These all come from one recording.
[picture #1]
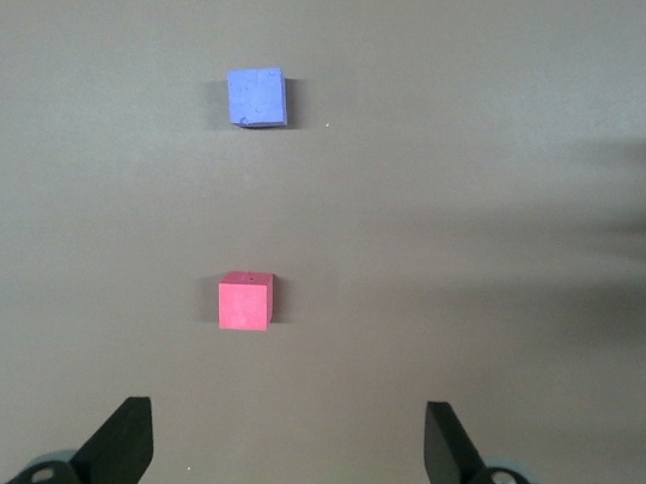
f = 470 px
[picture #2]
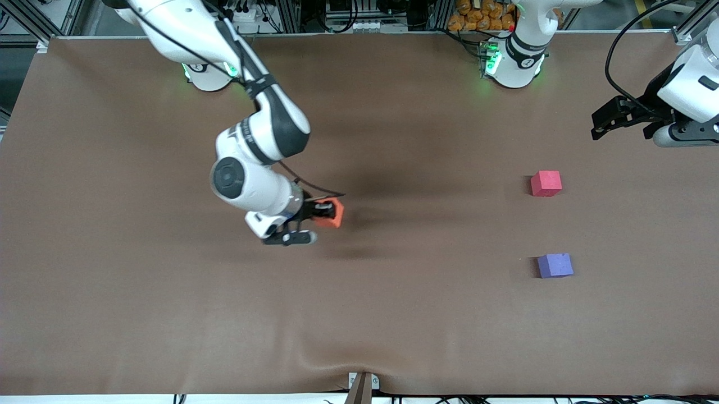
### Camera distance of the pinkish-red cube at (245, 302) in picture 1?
About 56.8 cm

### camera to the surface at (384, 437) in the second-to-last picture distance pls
About 66.3 cm

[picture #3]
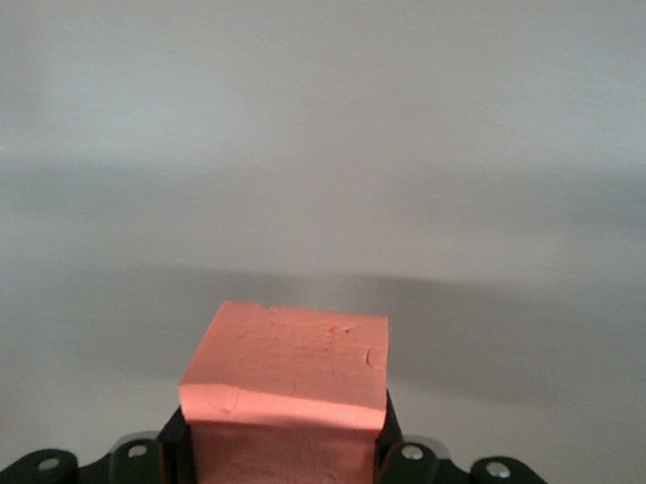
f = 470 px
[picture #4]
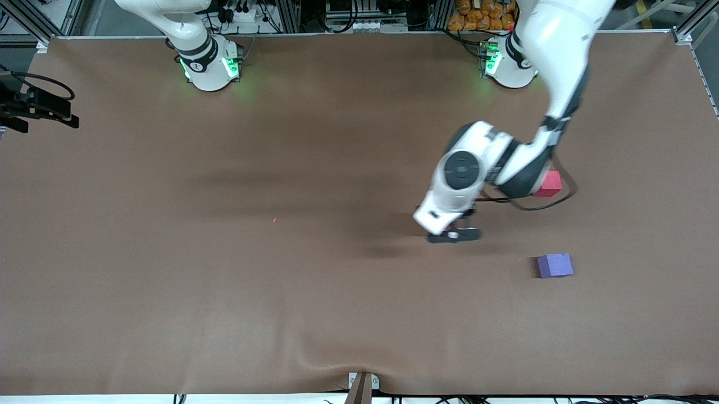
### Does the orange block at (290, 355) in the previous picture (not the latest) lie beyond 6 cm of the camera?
Yes

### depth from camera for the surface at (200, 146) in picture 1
About 59.6 cm

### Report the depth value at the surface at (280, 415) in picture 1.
About 65.9 cm

